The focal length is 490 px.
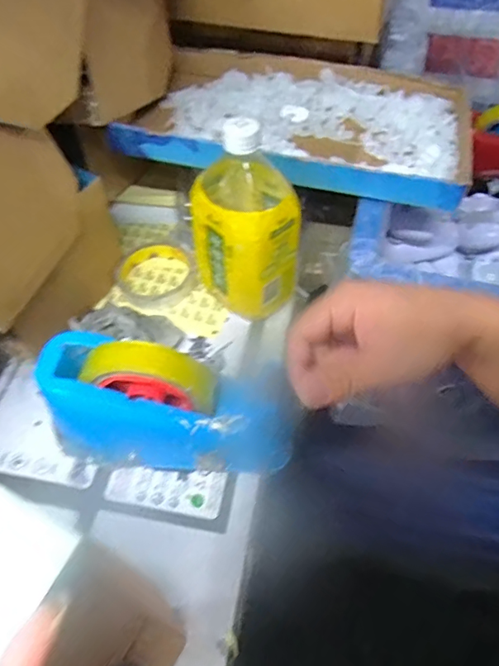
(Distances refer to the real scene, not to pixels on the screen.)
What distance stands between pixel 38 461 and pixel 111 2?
0.419 meters

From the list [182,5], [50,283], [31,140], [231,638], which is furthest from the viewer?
[182,5]

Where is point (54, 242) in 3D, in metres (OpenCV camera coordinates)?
(-0.178, -0.082, 0.448)

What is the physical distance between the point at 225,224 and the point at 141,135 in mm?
152

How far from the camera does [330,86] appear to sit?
0.583 meters

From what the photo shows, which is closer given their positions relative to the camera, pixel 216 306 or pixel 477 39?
pixel 216 306

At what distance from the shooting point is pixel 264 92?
57.4cm

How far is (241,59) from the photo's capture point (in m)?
0.601

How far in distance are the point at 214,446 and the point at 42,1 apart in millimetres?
360

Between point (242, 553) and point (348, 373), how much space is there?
0.614ft

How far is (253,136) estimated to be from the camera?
40.4 centimetres

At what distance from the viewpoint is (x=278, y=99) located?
0.570 m

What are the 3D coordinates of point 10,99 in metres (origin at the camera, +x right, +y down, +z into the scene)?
(-0.176, -0.172, 0.362)

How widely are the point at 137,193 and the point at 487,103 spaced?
2.604ft

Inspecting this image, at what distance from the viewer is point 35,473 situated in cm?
43.0

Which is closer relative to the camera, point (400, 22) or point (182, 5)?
point (182, 5)

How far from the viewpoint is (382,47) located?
0.670 meters

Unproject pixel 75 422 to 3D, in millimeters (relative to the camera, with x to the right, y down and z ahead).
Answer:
(-144, 74, 408)

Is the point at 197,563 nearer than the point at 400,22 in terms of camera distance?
Yes

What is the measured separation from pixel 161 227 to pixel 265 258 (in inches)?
8.85

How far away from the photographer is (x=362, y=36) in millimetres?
544

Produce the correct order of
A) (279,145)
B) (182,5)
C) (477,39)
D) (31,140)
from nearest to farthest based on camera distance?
(31,140), (279,145), (182,5), (477,39)

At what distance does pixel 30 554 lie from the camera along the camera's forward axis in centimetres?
13.4
